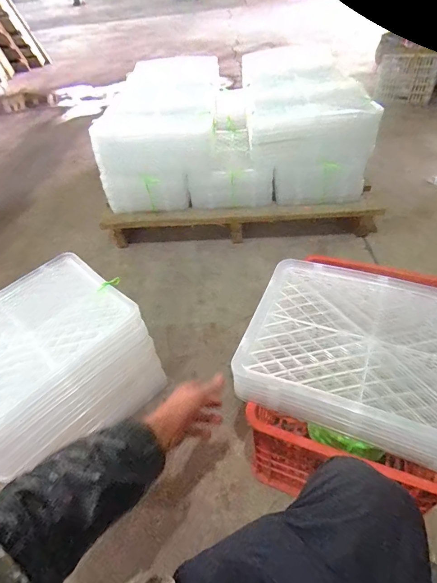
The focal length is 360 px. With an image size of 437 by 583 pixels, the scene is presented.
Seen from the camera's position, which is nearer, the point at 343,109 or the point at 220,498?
the point at 220,498

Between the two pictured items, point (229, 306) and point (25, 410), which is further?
point (229, 306)

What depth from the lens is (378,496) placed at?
1.184 ft

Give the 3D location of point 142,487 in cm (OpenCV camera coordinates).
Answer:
(-9.2, 23.6, 43.4)

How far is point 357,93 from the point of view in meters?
1.15

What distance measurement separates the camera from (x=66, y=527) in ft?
1.16

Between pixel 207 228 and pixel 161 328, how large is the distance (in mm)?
441

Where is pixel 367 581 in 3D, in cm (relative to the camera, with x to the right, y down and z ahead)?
(13.4, 26.2, 32.5)

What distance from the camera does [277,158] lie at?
118.4cm

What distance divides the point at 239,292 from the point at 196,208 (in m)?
0.37

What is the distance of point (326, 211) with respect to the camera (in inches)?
51.14

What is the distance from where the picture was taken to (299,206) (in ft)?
4.25

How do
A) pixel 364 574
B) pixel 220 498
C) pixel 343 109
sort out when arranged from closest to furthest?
pixel 364 574 → pixel 220 498 → pixel 343 109

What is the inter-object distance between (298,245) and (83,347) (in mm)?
876

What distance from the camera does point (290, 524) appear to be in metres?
0.37

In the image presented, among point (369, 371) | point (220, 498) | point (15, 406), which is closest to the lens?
point (369, 371)

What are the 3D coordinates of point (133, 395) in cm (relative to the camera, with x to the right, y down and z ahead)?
(-21.7, 26.3, 91.3)

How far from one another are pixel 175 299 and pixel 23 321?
519 mm

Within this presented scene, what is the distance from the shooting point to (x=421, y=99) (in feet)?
6.46

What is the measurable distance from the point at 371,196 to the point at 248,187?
0.51 meters

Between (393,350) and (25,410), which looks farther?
(25,410)

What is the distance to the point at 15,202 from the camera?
1756 mm

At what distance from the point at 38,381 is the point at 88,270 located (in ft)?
0.95
